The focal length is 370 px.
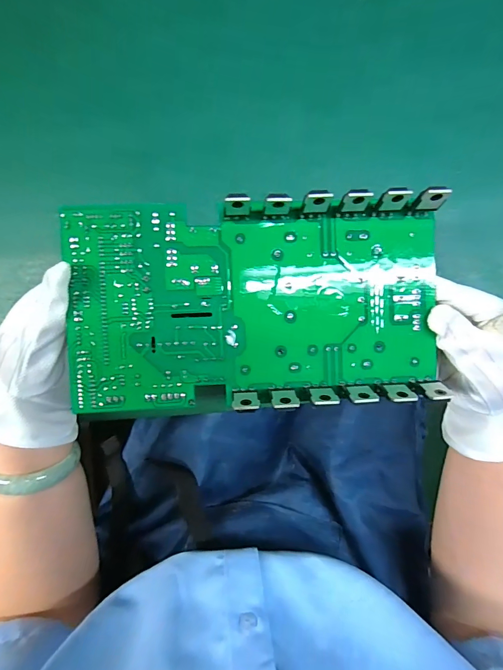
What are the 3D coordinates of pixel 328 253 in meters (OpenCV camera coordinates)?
(0.049, -0.052, 0.238)

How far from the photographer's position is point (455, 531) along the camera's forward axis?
12.66 inches

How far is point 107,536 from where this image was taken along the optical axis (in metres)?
0.397

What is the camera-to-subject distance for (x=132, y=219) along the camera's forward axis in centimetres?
22.9

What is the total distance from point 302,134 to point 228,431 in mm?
284

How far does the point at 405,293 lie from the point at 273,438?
0.236m

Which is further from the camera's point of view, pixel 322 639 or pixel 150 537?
pixel 150 537

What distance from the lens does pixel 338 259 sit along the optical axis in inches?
9.40

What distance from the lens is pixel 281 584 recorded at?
11.52 inches

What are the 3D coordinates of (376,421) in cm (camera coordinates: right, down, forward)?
(12.9, 9.0, 38.7)

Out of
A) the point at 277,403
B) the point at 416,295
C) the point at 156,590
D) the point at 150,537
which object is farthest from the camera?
the point at 150,537

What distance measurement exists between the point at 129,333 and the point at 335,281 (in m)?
0.134

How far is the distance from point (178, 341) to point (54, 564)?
223mm

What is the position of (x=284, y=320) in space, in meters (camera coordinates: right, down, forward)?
(0.021, -0.009, 0.238)

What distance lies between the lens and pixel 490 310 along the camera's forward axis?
0.239 meters

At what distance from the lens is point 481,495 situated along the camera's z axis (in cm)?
30.6

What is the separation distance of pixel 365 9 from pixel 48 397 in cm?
39.1

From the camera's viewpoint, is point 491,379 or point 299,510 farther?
point 299,510

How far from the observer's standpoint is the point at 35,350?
230 mm

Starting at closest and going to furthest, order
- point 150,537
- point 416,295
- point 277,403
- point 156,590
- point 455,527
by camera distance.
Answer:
point 277,403 → point 416,295 → point 156,590 → point 455,527 → point 150,537

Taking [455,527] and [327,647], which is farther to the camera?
[455,527]

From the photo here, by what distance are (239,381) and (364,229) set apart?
0.408 feet

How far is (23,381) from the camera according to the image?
239mm
